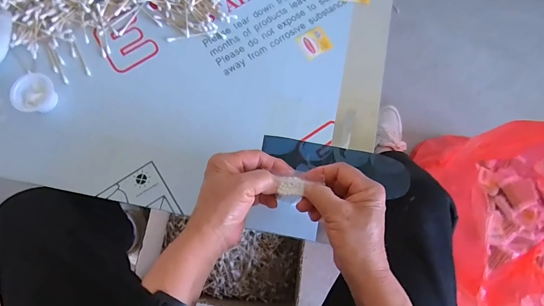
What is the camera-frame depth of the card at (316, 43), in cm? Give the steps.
Opposite edges: (302, 50), (326, 35)
Physical size across the line of sight ≈ 4.2 cm
Size in the image = √((326 - 302)² + (50 - 35)²) = 28 px
Focal length ≈ 330 px
Depth = focal length × physical size / size in the image = 330 × 4.2 / 28 = 49.5 cm
